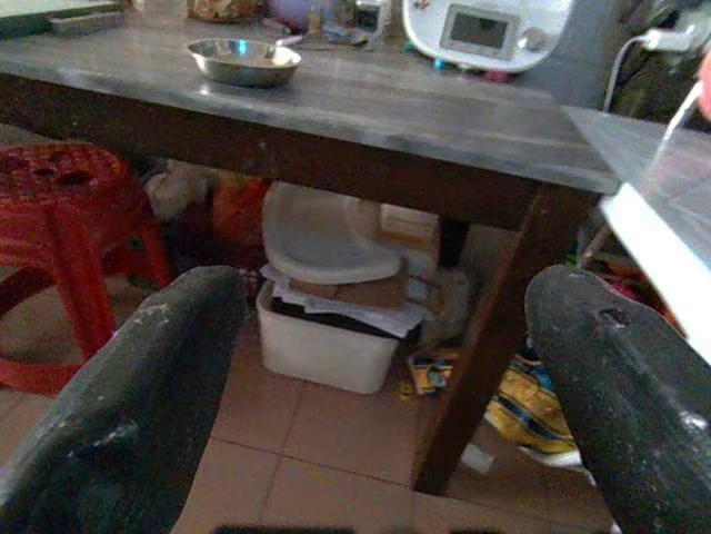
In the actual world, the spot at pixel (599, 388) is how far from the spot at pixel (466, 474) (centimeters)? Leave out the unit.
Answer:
95.5
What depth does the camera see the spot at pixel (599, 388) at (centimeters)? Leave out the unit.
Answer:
7.2
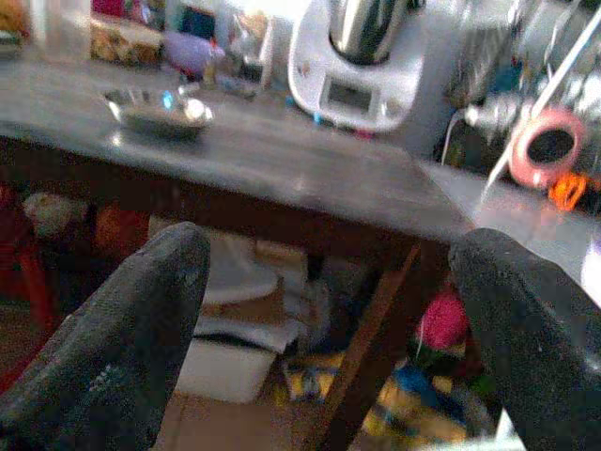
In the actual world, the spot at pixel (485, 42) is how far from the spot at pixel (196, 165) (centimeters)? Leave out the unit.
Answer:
80.7
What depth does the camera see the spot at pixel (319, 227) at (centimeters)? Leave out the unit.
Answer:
46.1
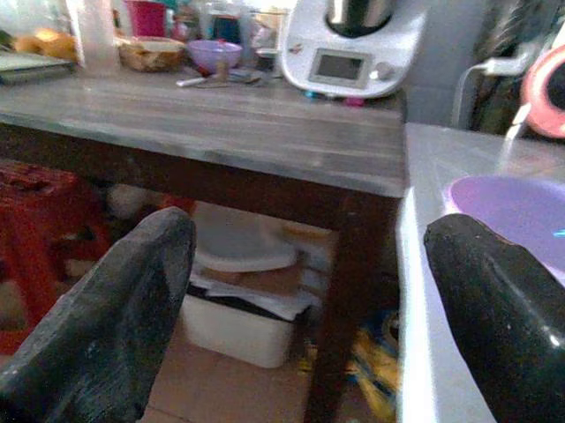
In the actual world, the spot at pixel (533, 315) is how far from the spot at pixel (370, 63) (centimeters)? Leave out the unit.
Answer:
74.3
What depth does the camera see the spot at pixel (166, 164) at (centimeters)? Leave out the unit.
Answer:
47.5
